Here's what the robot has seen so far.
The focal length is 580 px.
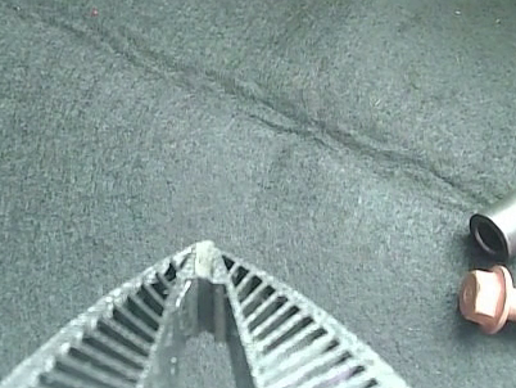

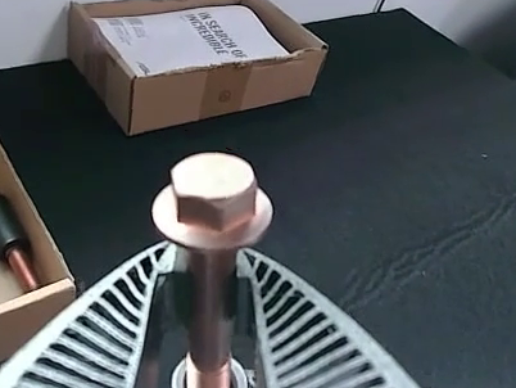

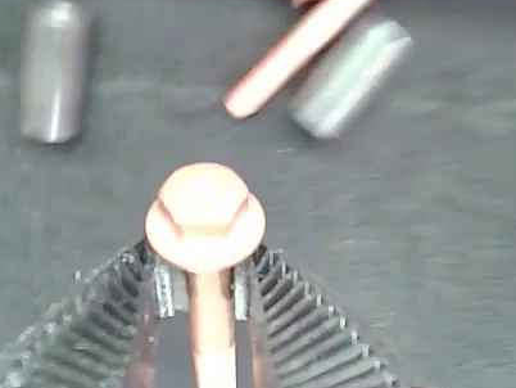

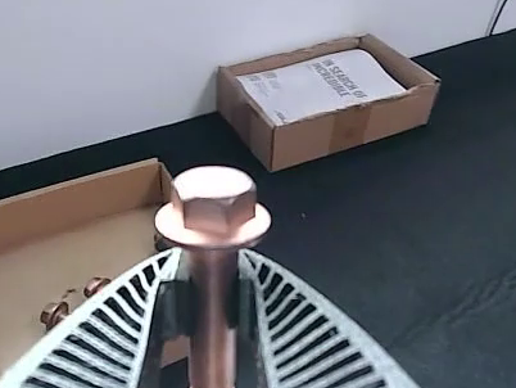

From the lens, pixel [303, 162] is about 20.8 inches away.
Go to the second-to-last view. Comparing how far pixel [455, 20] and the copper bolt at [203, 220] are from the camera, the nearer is the copper bolt at [203, 220].
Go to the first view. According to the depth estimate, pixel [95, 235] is 7.6 inches from the camera.
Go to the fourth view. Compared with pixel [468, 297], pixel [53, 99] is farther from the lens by 2.6 inches.
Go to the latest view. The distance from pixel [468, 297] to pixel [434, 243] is 2.1 inches.
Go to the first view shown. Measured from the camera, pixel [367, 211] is 7.8 inches away.
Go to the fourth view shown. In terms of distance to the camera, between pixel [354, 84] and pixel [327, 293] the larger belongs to pixel [354, 84].
